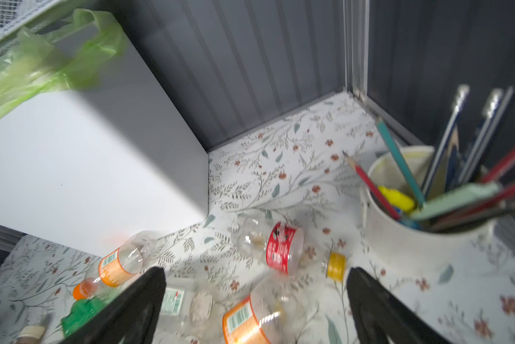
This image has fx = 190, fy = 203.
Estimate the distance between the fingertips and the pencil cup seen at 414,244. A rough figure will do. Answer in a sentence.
Right now, the pencil cup seen at 414,244 is 16 centimeters from the gripper tips.
